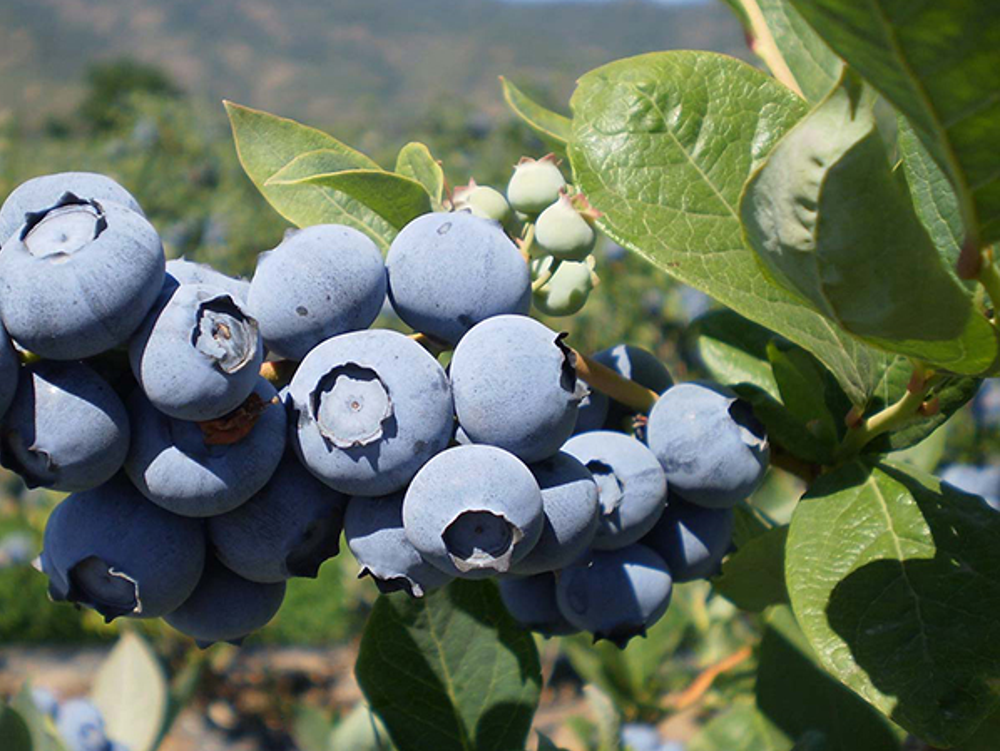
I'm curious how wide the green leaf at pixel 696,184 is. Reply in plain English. Approximately 2.6 centimetres.
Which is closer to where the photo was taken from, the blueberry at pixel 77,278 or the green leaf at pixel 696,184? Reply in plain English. That's the blueberry.
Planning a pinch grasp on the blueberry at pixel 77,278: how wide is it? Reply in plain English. Looks like 1.7 centimetres.
